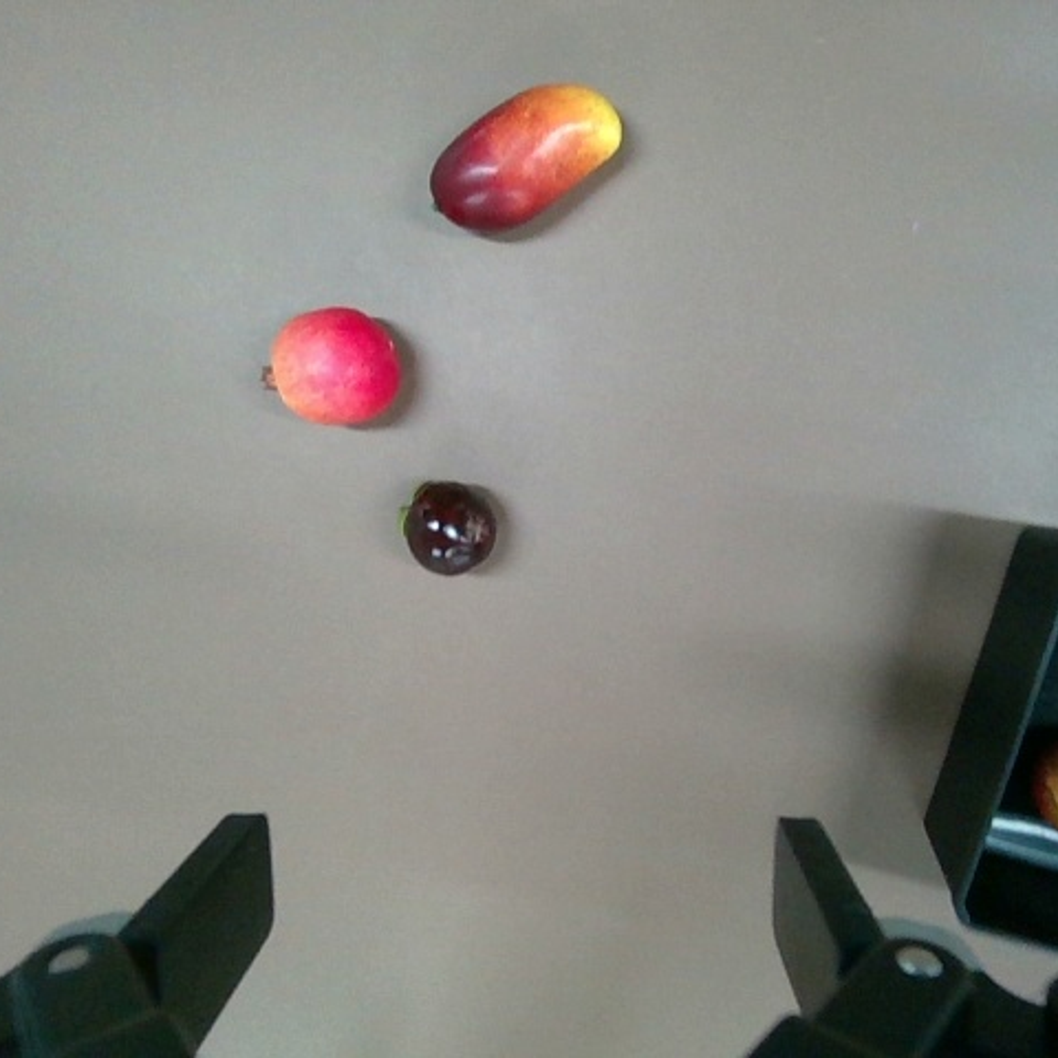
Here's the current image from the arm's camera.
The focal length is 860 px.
The actual distance between the mango-like fruit at (527, 153) and the dark fruit at (448, 519) is close to 22 centimetres.
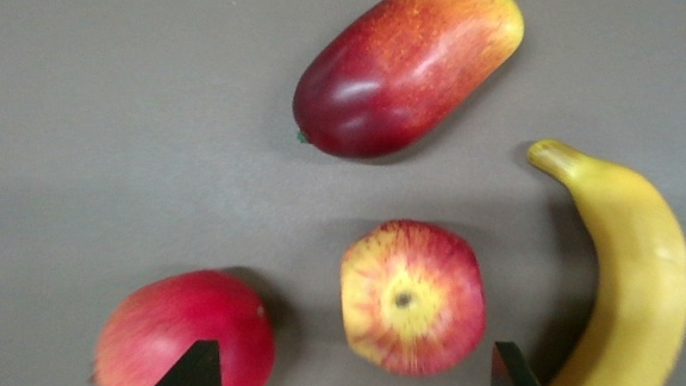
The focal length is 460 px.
The actual distance between the banana at (617, 367) and the apple at (413, 316) is close to 10 centimetres.
